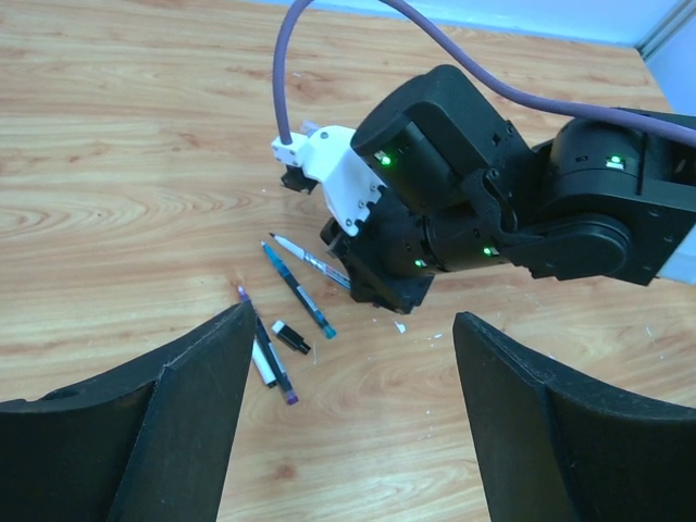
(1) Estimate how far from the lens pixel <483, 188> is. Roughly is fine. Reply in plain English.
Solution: Pixel <483, 188> sits about 220 millimeters away.
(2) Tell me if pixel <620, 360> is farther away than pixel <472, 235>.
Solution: yes
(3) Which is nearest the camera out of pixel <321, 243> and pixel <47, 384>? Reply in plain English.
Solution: I'd say pixel <47, 384>.
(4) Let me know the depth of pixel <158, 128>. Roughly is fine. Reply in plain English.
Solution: It's roughly 459 millimeters from the lens.
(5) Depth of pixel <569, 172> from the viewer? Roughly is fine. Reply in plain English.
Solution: Estimated at 206 millimeters.
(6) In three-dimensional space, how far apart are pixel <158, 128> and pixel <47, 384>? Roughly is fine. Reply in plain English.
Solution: Looks like 275 millimeters.
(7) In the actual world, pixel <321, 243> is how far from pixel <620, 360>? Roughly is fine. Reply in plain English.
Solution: Best guess: 376 millimeters.
